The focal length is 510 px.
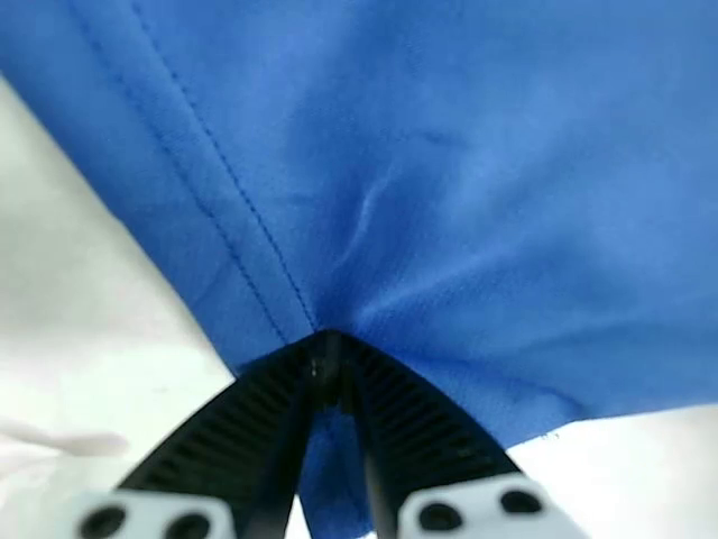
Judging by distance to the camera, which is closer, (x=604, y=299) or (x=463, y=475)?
(x=463, y=475)

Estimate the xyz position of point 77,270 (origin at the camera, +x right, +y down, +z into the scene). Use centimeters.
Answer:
(-5.5, 0.0, 9.9)

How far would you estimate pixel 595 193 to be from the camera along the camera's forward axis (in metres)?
0.112

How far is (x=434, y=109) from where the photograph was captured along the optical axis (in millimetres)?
101

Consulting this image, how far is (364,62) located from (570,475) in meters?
0.125

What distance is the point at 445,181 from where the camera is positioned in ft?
0.348

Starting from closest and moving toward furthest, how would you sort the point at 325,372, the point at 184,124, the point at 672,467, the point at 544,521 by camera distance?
the point at 544,521
the point at 184,124
the point at 325,372
the point at 672,467

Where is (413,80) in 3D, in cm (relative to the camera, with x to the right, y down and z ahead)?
(1.1, -3.7, 9.9)

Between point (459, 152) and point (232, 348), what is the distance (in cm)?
6.5

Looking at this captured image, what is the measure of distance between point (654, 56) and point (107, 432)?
0.482 ft

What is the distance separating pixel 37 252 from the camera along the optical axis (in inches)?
3.79

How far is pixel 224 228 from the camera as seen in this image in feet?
0.336

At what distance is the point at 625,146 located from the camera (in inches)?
4.28

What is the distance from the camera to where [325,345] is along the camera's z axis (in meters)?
0.115

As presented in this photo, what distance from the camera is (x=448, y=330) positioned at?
0.122 meters

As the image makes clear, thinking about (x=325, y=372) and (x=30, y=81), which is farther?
(x=325, y=372)

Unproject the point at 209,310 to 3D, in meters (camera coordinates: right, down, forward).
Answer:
(-0.032, 0.009, 0.108)

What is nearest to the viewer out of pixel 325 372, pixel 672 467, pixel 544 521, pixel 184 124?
pixel 544 521

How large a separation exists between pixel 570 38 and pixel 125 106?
85mm

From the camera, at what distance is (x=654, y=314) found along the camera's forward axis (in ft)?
0.418

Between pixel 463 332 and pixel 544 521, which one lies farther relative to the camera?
pixel 463 332
